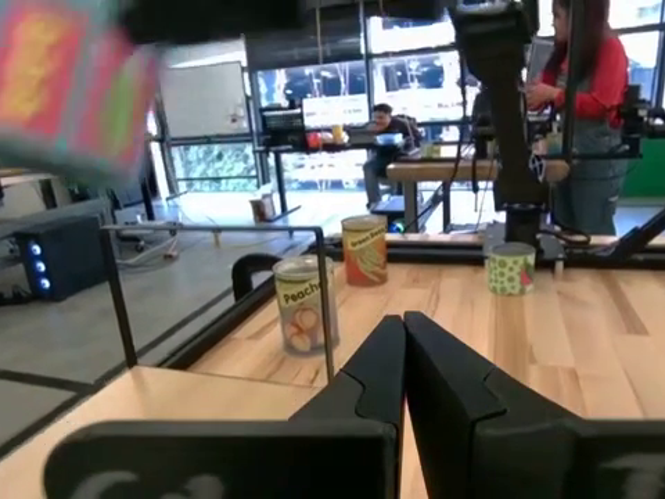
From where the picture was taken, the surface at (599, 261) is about 0.66 m away.
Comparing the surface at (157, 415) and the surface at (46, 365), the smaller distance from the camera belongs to the surface at (157, 415).
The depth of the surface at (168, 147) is 4.71 m.
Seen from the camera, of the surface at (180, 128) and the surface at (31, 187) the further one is the surface at (180, 128).
